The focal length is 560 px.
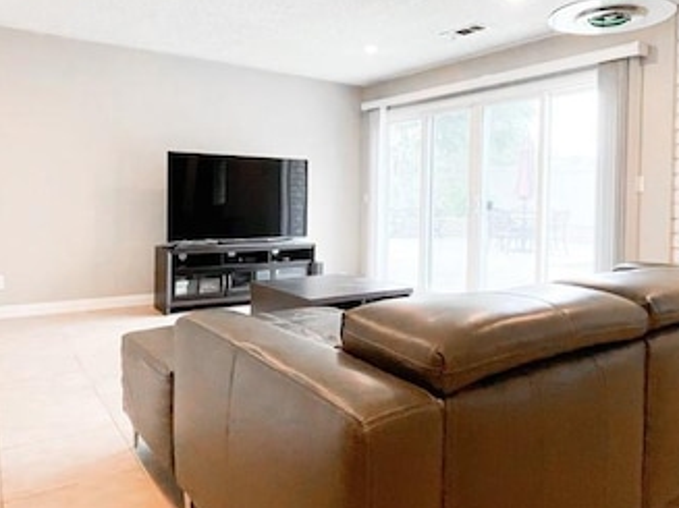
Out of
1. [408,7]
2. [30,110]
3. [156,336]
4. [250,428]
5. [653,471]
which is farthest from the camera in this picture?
[30,110]

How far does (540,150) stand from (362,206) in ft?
8.07

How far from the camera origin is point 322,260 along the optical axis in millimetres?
6399

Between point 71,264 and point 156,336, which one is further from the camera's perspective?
point 71,264

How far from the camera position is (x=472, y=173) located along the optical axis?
206 inches

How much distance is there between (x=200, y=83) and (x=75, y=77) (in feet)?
3.59

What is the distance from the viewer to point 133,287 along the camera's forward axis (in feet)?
17.4

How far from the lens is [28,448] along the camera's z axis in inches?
93.6

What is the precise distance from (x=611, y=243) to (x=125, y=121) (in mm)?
4202

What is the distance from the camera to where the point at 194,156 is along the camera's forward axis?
508 cm

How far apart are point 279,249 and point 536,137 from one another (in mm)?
2602

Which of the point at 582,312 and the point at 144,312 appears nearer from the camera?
the point at 582,312

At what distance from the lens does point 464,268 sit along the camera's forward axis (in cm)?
542

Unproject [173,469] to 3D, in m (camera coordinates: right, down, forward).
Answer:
(-0.54, 0.70, 1.94)

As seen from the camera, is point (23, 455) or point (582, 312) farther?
point (23, 455)

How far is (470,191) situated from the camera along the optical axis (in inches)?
207

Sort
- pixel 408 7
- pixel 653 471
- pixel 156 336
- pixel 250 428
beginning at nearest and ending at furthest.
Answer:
pixel 250 428
pixel 653 471
pixel 156 336
pixel 408 7

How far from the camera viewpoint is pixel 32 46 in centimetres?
458

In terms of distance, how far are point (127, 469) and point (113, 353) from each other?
166 cm

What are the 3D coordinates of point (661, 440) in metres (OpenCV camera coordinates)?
(0.94, 0.53, 1.63)

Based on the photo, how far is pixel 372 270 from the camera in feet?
21.2

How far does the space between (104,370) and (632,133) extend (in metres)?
3.80

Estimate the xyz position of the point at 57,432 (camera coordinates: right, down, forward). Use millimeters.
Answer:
(-1215, 755, 2543)
